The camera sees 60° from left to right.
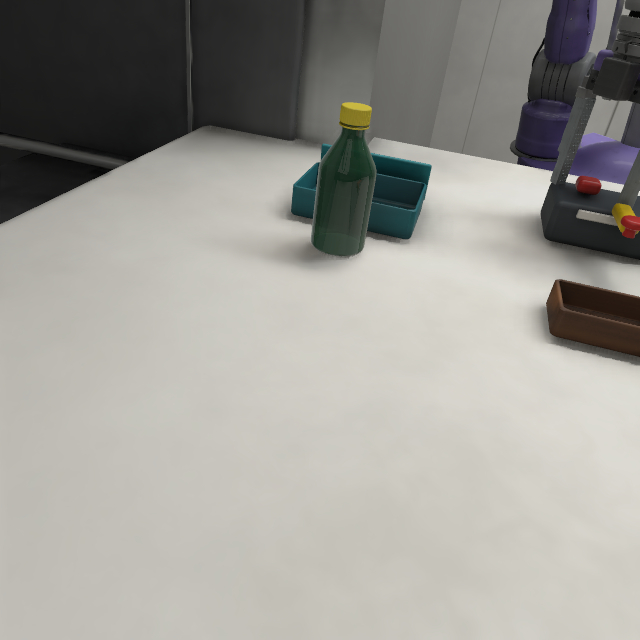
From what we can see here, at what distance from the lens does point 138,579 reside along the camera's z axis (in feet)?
0.836

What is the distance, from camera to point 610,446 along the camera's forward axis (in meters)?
0.365

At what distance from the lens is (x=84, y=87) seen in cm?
92.2

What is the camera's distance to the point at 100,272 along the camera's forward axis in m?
0.477

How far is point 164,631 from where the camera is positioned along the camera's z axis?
0.237m

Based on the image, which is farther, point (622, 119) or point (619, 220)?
point (622, 119)

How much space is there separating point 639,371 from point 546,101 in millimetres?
987

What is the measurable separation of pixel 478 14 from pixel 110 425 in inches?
102.84

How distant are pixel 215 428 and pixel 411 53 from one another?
3.440 ft

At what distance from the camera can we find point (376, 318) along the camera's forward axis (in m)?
0.464

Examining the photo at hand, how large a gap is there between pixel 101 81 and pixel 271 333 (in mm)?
705

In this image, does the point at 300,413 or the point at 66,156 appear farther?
the point at 66,156

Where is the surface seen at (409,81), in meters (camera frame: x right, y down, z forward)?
(0.200, -0.532, 1.226)

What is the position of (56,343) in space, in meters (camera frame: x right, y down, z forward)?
(-0.187, 0.017, 0.390)

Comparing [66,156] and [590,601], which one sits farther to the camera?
[66,156]

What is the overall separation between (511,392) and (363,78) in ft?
1.920

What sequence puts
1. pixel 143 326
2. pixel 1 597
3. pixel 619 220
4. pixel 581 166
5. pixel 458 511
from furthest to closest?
pixel 581 166 > pixel 619 220 > pixel 143 326 > pixel 458 511 > pixel 1 597

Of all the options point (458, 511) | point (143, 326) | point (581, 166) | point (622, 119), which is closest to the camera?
point (458, 511)

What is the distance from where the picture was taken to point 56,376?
362 mm

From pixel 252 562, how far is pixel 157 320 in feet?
0.718

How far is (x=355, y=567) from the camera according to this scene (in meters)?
0.272

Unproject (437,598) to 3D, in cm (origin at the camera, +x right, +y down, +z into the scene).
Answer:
(5.6, 13.3, 26.3)

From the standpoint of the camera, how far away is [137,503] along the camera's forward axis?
0.288 m
